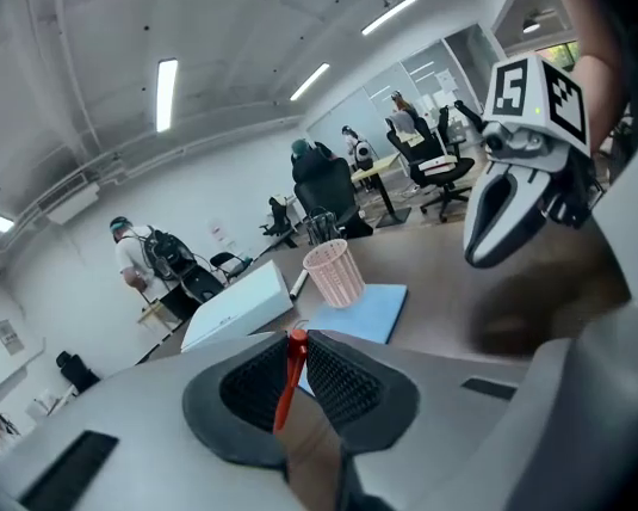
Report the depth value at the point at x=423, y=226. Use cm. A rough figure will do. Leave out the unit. 183
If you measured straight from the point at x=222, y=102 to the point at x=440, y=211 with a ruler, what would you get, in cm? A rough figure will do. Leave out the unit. 465
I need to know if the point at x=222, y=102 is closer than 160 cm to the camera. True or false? false
